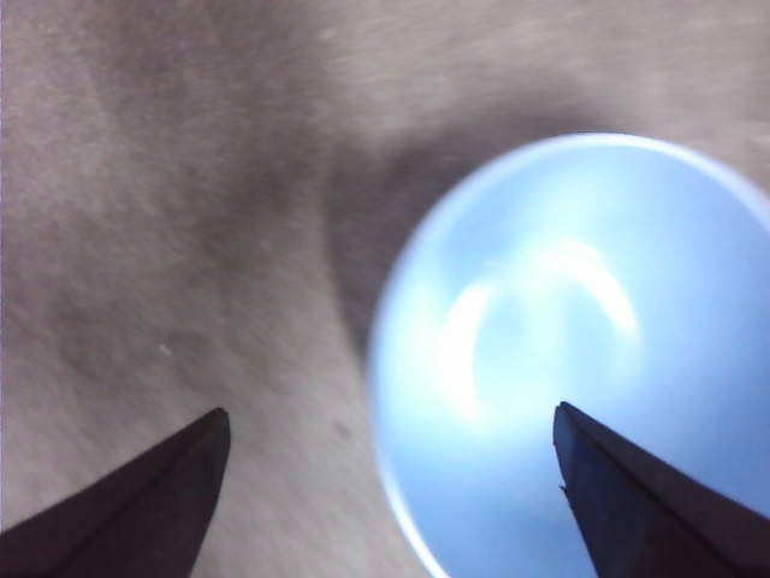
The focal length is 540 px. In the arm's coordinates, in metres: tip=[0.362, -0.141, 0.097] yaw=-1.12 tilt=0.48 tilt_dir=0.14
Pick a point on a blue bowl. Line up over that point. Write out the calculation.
Blue bowl: at (590, 273)
Spot straight below the gripper: (386, 411)
Offset right in the image ≈ 0.078 m
Offset up in the image ≈ 0.041 m
Image right, in the arm's axes = (cos(yaw), sin(yaw)) = (cos(-1.12), sin(-1.12)) = (0.436, -0.900)
Image up, in the arm's axes = (-sin(yaw), cos(yaw)) = (0.900, 0.436)
Move = offset right * image right + offset up * image up = 0.078 * (0.436, -0.900) + 0.041 * (0.900, 0.436) = (0.071, -0.052) m
Target = tip + move = (0.362, -0.141) + (0.071, -0.052) = (0.433, -0.193) m
Length of the move = sqrt(0.071^2 + (-0.052)^2) = 0.088 m
Lined up already (within 0.02 m)? 0.088 >= 0.02, so no
